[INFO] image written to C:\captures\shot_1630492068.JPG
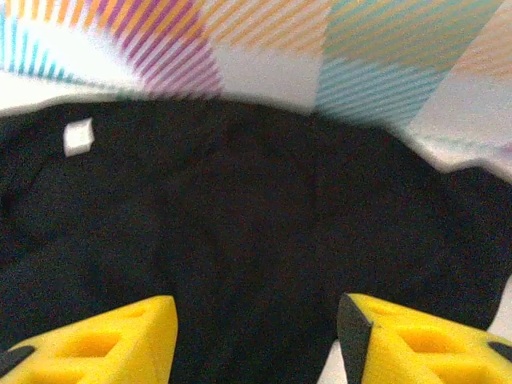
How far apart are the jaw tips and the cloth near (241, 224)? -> 187 millimeters
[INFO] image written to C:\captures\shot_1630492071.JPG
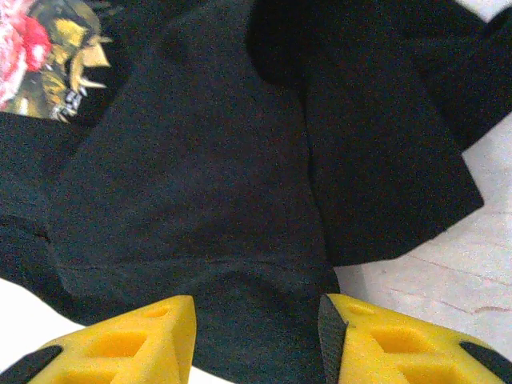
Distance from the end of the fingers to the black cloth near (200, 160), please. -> 67 millimeters
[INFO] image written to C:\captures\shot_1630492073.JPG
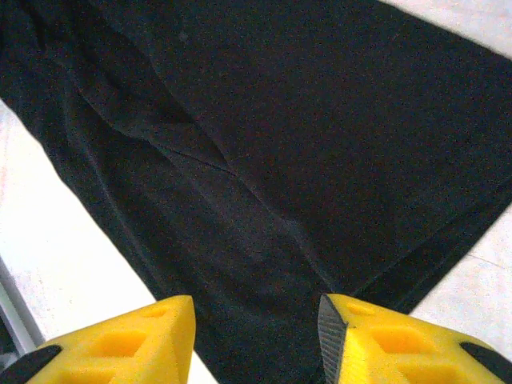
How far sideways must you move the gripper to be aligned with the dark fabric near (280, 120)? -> Right by 15 millimeters
